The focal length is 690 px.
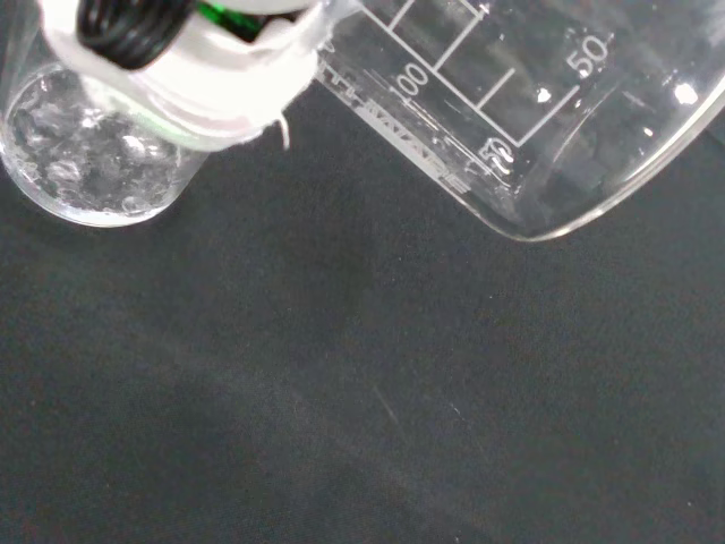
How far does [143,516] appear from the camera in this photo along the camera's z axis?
212mm

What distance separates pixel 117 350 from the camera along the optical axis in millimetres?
225

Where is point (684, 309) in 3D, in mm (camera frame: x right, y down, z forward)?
(187, 22, 409)

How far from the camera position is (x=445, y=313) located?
30.7cm

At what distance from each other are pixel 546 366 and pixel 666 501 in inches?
3.67

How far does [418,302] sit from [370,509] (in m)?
0.09

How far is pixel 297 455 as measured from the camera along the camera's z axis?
0.808 ft

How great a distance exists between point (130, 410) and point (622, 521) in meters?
0.23

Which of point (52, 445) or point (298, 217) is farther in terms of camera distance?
point (298, 217)

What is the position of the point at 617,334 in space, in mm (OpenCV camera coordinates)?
(133, 33, 368)

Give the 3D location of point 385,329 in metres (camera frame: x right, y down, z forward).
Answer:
(0.008, 0.023, 0.286)

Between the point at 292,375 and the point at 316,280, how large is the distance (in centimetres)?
4.1

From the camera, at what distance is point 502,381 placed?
0.31 m

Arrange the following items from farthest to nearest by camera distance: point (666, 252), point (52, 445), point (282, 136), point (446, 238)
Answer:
point (666, 252) > point (446, 238) > point (282, 136) > point (52, 445)

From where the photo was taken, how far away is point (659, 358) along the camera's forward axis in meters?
0.38

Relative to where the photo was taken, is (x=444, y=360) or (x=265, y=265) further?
(x=444, y=360)

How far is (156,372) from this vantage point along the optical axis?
22.9 centimetres

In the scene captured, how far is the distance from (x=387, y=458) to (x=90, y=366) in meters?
0.11

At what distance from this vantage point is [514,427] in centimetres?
30.7

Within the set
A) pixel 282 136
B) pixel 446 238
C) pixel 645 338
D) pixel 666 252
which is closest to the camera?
pixel 282 136

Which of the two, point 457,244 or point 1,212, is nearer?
point 1,212

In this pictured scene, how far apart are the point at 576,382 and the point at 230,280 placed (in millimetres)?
180

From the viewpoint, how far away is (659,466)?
350 millimetres
